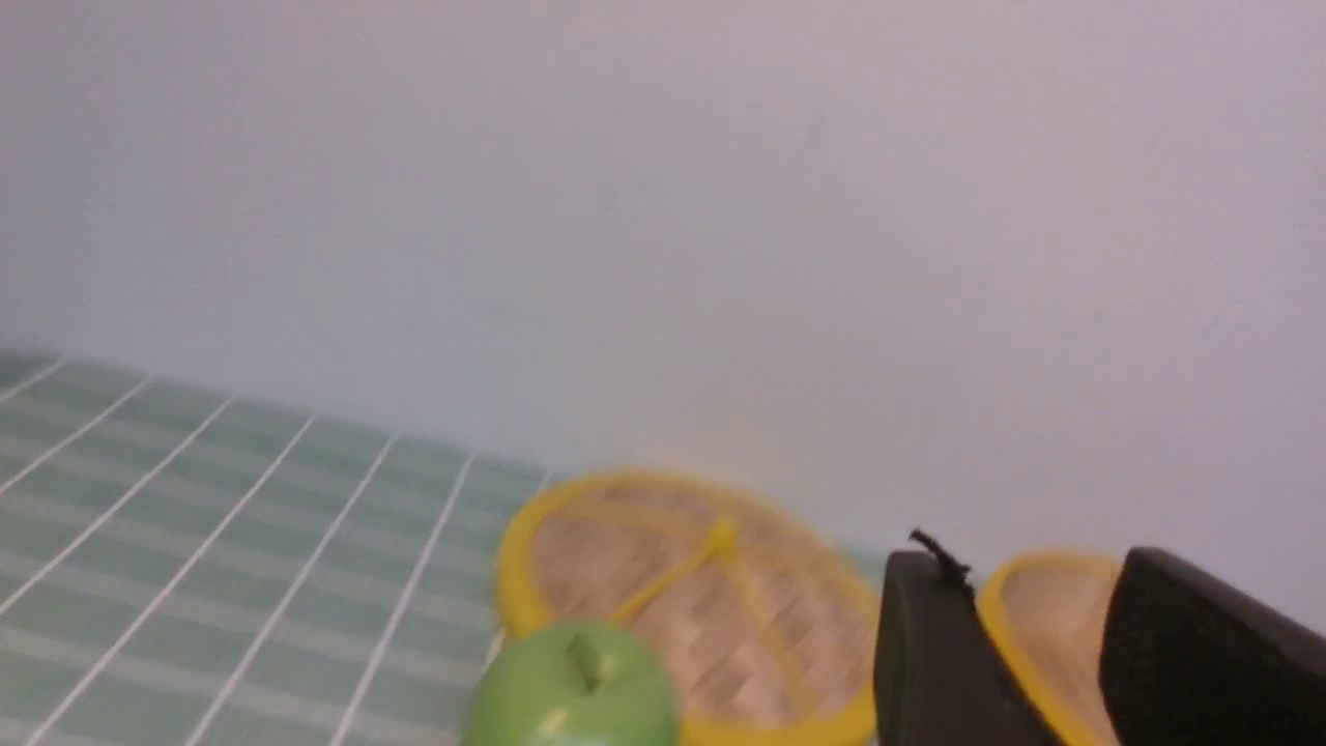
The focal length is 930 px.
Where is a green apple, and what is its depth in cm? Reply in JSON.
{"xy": [559, 706], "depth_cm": 28.0}
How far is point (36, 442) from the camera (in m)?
0.447
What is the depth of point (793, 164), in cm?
46.1
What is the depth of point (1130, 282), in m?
0.480
